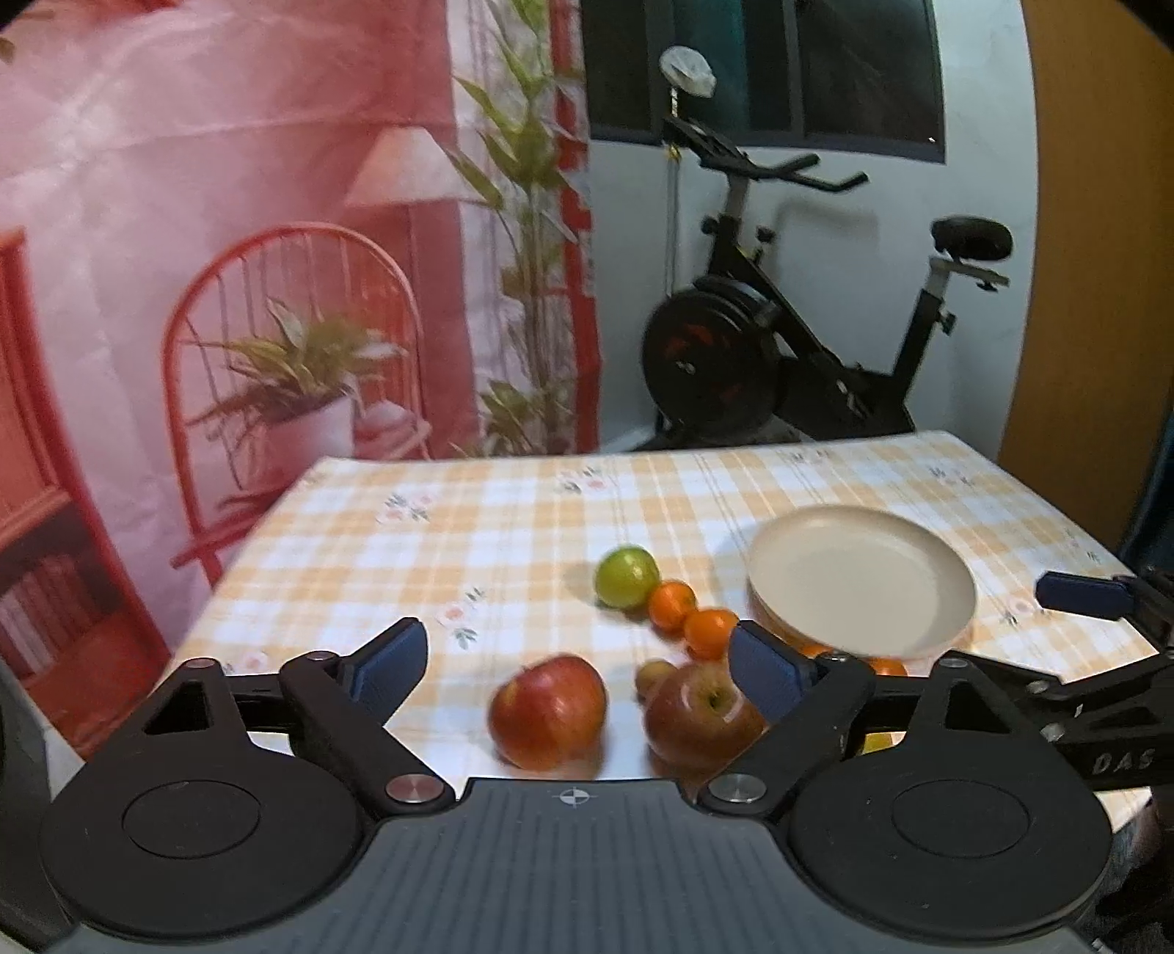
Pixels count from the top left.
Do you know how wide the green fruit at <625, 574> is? ~4.2 centimetres
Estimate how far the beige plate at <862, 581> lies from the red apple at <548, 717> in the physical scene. ~28.4 centimetres
